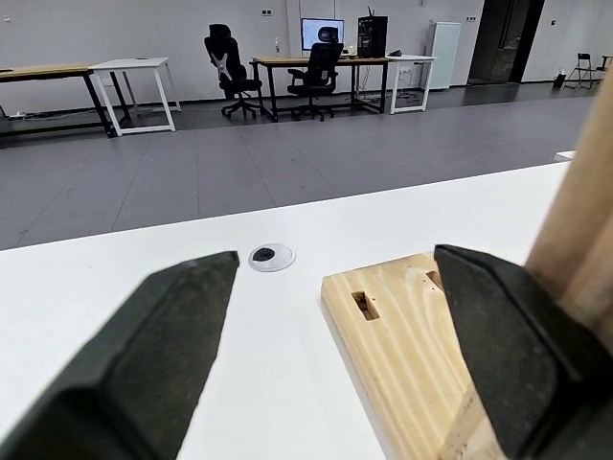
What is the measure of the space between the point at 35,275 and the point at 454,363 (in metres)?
0.479

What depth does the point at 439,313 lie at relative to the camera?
0.265 meters

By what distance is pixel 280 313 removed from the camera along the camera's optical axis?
12.19 inches

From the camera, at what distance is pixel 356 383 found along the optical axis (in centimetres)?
24.5

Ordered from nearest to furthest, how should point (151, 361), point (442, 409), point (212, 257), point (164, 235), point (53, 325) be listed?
point (151, 361) < point (212, 257) < point (442, 409) < point (53, 325) < point (164, 235)

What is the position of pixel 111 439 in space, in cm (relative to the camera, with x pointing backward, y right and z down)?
(-5.0, -3.6, 3.3)

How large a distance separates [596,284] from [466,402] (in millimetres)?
87

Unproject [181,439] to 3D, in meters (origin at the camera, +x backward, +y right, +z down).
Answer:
(-0.065, -0.031, 0.044)

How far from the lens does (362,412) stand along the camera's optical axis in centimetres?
22.7

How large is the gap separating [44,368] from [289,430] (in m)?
0.238

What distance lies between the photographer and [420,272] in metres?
0.309

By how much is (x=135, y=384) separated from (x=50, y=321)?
0.364 metres

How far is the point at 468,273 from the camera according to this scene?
0.077m

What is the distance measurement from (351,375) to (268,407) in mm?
74

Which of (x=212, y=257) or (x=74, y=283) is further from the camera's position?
(x=74, y=283)

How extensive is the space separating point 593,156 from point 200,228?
44.8 cm

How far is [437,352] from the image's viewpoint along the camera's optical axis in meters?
0.236

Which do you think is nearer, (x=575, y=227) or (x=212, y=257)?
(x=575, y=227)

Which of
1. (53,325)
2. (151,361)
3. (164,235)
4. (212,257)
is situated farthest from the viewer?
(164,235)

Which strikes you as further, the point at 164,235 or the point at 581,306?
the point at 164,235

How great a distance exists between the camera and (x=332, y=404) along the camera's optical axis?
232 millimetres

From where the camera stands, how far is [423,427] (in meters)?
0.194

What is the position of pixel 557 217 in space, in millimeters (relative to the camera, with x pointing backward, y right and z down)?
(-64, 53, -6)
